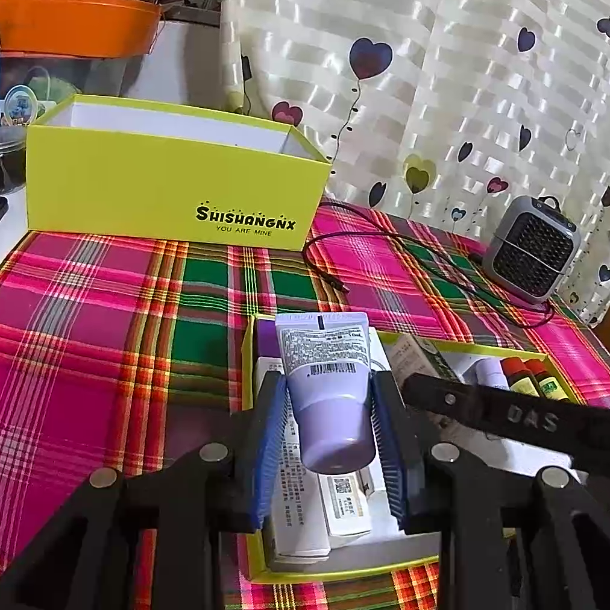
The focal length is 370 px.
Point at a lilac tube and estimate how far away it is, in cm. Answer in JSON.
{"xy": [324, 349], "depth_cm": 12.8}
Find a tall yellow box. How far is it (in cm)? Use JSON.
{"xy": [123, 167], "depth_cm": 25.3}
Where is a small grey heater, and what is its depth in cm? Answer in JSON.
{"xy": [535, 243], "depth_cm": 44.8}
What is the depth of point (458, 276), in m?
0.469
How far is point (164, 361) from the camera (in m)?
0.210
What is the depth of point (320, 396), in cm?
11.0
